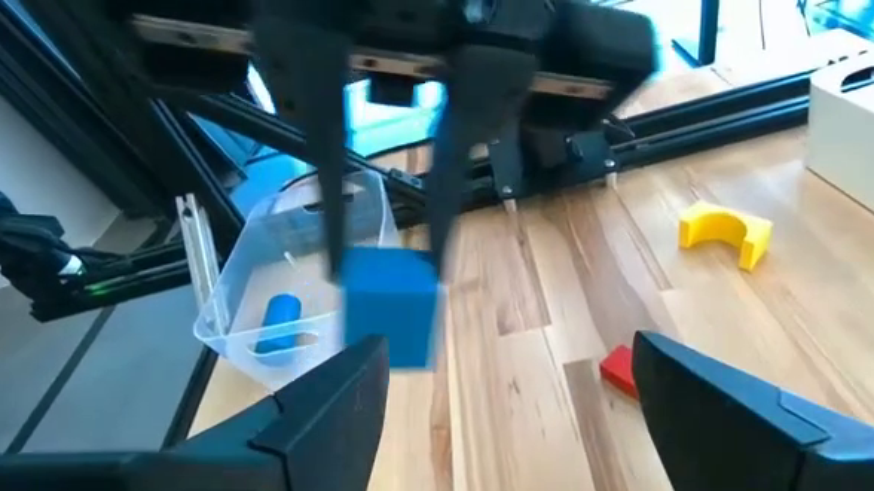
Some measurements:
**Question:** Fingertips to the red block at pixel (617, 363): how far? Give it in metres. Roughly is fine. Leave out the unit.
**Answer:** 0.24

